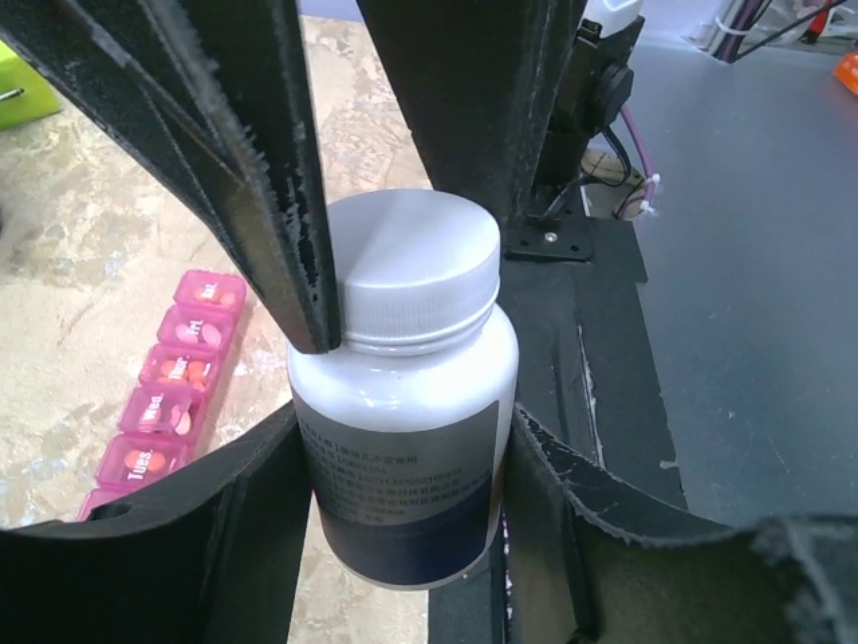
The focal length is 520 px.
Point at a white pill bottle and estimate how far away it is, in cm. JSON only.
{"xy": [404, 409], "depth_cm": 9.2}
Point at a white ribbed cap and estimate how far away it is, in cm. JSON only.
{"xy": [416, 251], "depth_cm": 9.0}
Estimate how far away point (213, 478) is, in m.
0.088
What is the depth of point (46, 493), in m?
0.274
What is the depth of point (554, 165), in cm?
41.1
